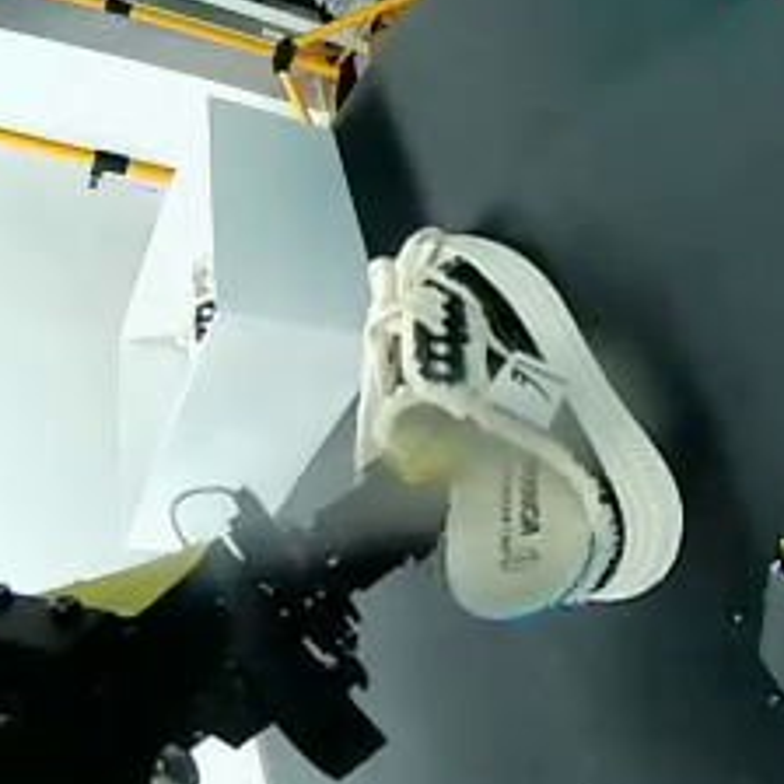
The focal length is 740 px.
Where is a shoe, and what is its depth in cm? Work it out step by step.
Location: (512, 432)
Edge pixels: (417, 484), (600, 368)
Size in pixels = sqrt((600 - 417)^2 + (484 - 368)^2) = 217 px
Physical size ≈ 10.1 cm
Distance = focal length * physical size / size in pixels = 740 * 10.1 / 217 = 34.4 cm
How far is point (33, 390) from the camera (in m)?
1.444
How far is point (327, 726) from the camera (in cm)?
24.9
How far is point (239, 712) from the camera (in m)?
0.263
